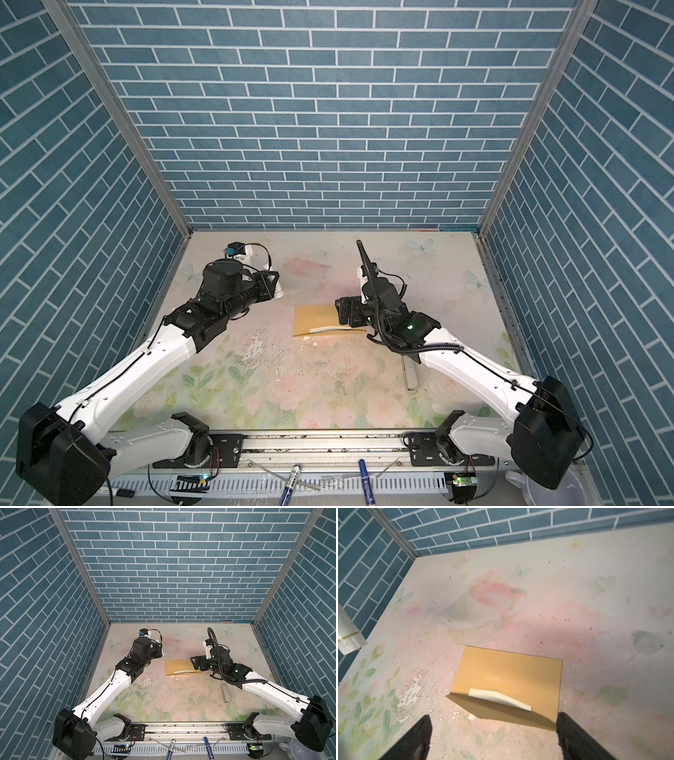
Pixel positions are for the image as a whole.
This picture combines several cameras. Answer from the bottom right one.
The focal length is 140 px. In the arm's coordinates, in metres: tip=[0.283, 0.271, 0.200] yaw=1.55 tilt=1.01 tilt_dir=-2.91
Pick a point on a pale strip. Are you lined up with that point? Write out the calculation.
Pale strip: pixel (500, 699)
Going straight down, the gripper lands at: (530, 721)
Offset right in the image ~ -0.053 m
Offset up in the image ~ 0.037 m
Image right, in the arm's axes = (cos(yaw), sin(yaw)) = (cos(1.55), sin(1.55)) = (0.021, 1.000)
Image up, in the arm's axes = (-sin(yaw), cos(yaw)) = (-1.000, 0.021)
Move = offset right * image right + offset up * image up = -0.053 * (0.021, 1.000) + 0.037 * (-1.000, 0.021) = (-0.038, -0.052) m
Target = tip + move = (0.283, 0.271) + (-0.038, -0.052) = (0.245, 0.219) m
Distance to move = sqrt((-0.038)**2 + (-0.052)**2) = 0.064 m
Lined up (within 0.02 m)? 0.064 >= 0.02, so no
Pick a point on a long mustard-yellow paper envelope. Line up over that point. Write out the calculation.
Long mustard-yellow paper envelope: pixel (507, 673)
Going straight down, the gripper lands at: (530, 721)
Offset right in the image ~ -0.035 m
Offset up in the image ~ 0.081 m
Image right, in the arm's axes = (cos(yaw), sin(yaw)) = (cos(1.55), sin(1.55)) = (0.021, 1.000)
Image up, in the arm's axes = (-sin(yaw), cos(yaw)) = (-1.000, 0.021)
Move = offset right * image right + offset up * image up = -0.035 * (0.021, 1.000) + 0.081 * (-1.000, 0.021) = (-0.082, -0.033) m
Target = tip + move = (0.283, 0.271) + (-0.082, -0.033) = (0.201, 0.238) m
Distance to move = sqrt((-0.082)**2 + (-0.033)**2) = 0.088 m
Lined up before the move (within 0.02 m)? 0.088 >= 0.02, so no
